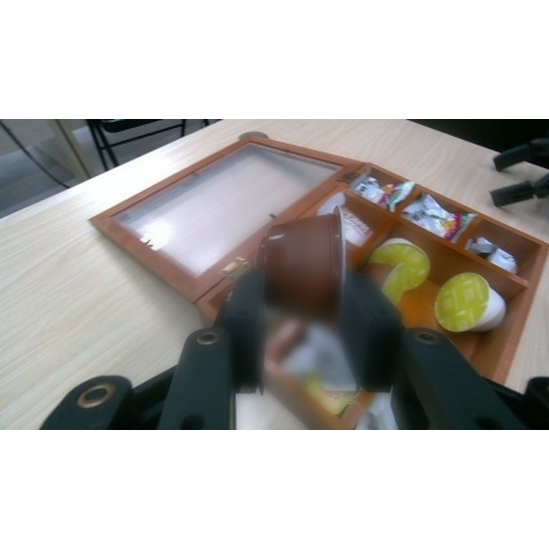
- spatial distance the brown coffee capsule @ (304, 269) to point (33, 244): 0.34m
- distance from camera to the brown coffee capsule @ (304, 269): 0.10m
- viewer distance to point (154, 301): 0.26m
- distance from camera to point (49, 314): 0.25m
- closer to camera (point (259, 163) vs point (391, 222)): point (391, 222)
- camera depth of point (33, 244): 0.30m
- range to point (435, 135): 0.48m
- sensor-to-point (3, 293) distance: 0.26m
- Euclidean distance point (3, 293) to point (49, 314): 0.06m
